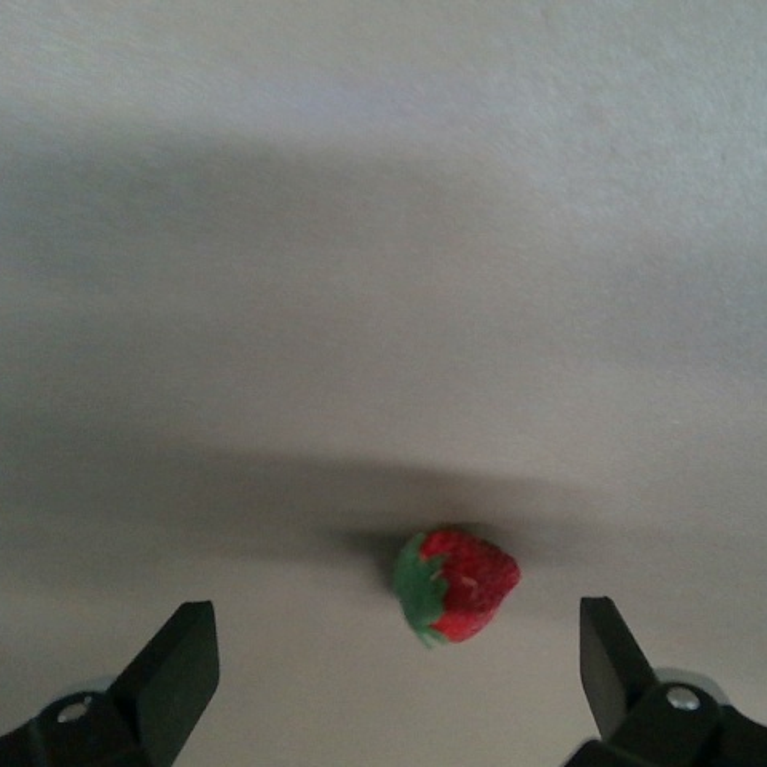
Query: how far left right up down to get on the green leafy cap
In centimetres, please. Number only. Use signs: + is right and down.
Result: (+0.5, -0.1)
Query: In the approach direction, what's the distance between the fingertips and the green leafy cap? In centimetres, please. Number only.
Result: 1.0
